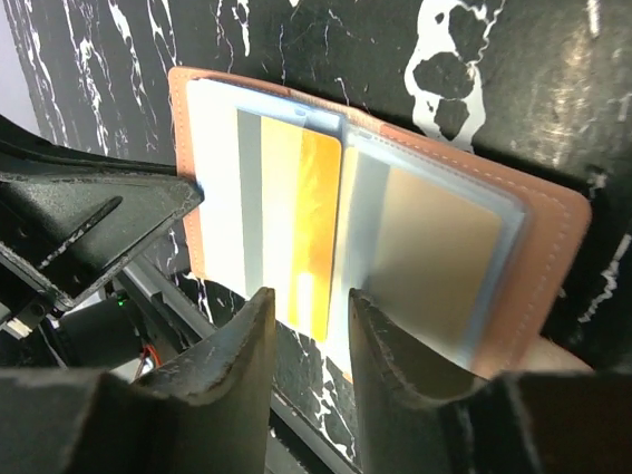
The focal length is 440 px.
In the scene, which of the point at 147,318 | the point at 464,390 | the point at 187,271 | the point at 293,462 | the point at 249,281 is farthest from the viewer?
the point at 147,318

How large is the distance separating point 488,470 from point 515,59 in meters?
0.090

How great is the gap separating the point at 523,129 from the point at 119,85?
0.861ft

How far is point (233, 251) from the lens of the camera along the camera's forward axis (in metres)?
0.197

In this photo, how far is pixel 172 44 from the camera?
8.44 inches

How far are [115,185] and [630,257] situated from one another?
183mm

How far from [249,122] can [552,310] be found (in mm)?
115

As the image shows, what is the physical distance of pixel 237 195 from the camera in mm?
180

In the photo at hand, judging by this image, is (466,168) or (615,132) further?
(466,168)

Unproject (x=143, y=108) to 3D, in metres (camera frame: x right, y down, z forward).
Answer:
(-0.105, -0.078, 0.266)

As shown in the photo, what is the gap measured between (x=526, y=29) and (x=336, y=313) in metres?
0.109

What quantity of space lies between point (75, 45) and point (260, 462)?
0.340 meters

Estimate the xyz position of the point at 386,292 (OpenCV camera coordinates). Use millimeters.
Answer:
(23, 18, 140)

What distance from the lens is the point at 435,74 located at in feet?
0.373

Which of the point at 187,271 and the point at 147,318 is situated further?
the point at 147,318

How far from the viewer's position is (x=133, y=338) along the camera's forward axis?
387mm

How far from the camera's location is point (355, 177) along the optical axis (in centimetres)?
13.6

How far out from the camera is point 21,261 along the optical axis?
186 mm

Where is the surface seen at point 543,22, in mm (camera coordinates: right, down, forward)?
(48, -45, 91)

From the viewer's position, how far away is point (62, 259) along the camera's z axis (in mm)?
196

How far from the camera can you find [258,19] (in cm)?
16.0

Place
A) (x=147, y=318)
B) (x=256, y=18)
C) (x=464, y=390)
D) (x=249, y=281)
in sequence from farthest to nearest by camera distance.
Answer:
(x=147, y=318)
(x=249, y=281)
(x=256, y=18)
(x=464, y=390)
